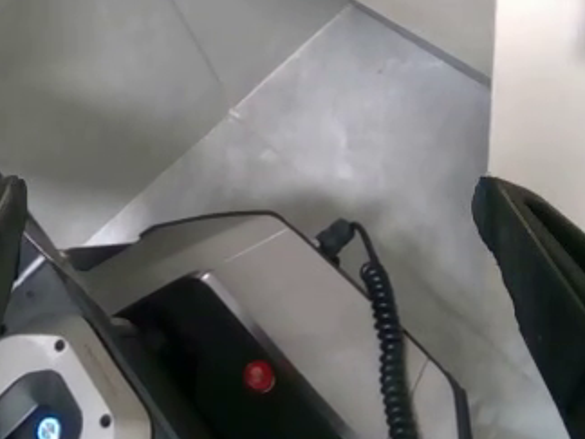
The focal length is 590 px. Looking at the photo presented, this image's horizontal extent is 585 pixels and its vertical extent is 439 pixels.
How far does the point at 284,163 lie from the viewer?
903 millimetres

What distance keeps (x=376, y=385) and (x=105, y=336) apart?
24.2 centimetres

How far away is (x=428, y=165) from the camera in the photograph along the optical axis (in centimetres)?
83.3

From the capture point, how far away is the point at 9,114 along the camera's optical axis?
707 millimetres

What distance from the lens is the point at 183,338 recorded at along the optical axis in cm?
58.6

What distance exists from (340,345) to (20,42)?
1.617 feet

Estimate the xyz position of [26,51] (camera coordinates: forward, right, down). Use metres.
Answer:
(0.666, -0.317, -0.201)

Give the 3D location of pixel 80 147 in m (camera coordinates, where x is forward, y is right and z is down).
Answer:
(0.813, -0.303, -0.103)

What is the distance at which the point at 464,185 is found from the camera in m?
0.811

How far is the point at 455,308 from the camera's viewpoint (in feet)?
2.458

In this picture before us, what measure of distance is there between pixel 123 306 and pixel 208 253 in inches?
4.18

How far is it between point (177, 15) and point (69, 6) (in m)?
0.152

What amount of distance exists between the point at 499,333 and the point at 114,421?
0.488 metres

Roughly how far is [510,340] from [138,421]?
476 mm

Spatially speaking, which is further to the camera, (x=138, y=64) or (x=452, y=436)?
(x=138, y=64)

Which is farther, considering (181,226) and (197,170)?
(197,170)

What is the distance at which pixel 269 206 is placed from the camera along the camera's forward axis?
0.882 metres

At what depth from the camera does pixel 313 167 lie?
88.9cm

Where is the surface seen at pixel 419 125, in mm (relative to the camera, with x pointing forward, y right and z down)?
(858, 175, -132)

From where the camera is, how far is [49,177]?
813 millimetres
